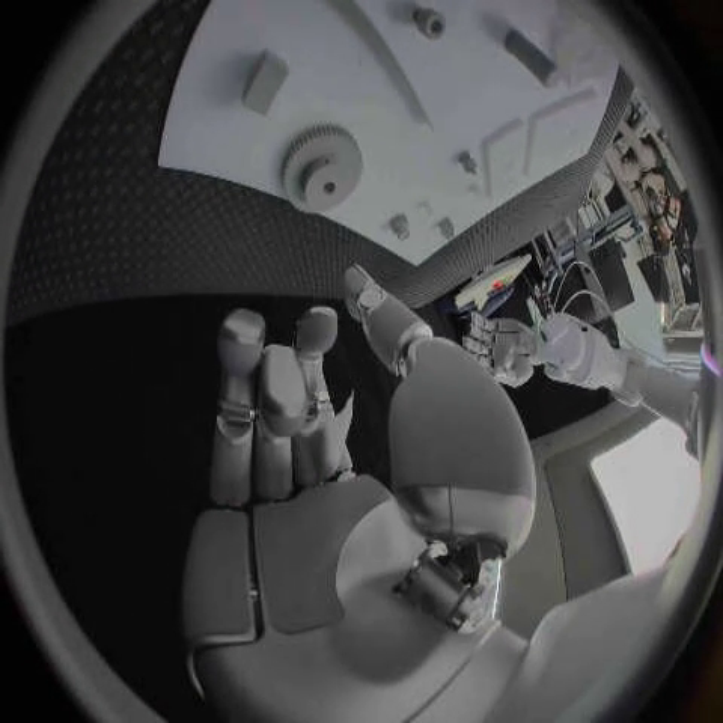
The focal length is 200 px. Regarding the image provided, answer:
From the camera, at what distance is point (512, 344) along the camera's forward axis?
1.058 ft

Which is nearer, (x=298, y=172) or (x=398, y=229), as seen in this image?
(x=298, y=172)

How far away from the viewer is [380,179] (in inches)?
6.24

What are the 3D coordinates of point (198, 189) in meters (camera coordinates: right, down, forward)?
(-0.109, -0.096, 0.095)

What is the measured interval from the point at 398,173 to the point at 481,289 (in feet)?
4.915

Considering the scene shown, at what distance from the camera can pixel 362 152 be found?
0.417ft

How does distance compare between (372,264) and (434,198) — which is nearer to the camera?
(434,198)

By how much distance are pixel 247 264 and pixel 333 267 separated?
0.123m

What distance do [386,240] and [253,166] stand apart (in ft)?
0.624

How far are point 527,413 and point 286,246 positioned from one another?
3247 millimetres

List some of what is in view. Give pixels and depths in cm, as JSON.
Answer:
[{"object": "gear", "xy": [321, 164], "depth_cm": 10.9}]

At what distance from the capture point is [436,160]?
5.91 inches

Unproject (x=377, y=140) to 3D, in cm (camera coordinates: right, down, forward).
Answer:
(1.7, -13.5, 12.0)

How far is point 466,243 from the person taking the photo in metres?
0.359

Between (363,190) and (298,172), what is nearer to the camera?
(298,172)

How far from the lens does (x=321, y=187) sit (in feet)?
0.400

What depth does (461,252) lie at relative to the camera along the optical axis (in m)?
0.395

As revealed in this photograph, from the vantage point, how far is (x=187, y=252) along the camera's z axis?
5.20 inches
